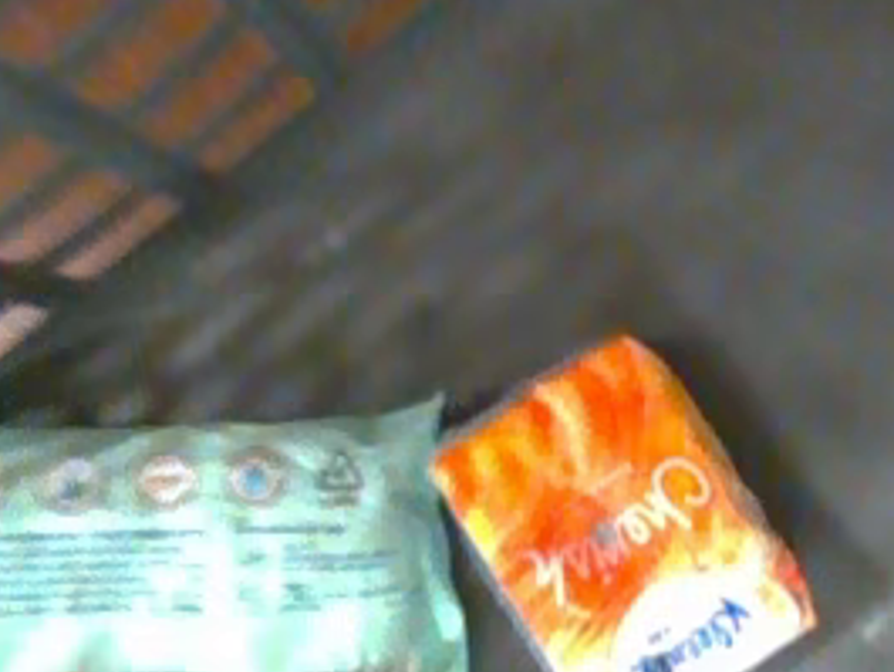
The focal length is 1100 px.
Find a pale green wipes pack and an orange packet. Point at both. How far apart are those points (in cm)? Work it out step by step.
Pale green wipes pack: pixel (177, 606), depth ≈ 22.3 cm
Orange packet: pixel (635, 555), depth ≈ 22.4 cm
Gap in the image plane ≈ 9.4 cm
Depth gap = 22.4 - 22.3 = 0.1 cm
Distance = √(gap in the image plane² + depth gap²) = √(9.4² + 0.1²) = 9.4 cm
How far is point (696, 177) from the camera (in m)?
0.237
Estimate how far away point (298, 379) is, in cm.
24.6
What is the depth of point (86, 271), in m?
0.222
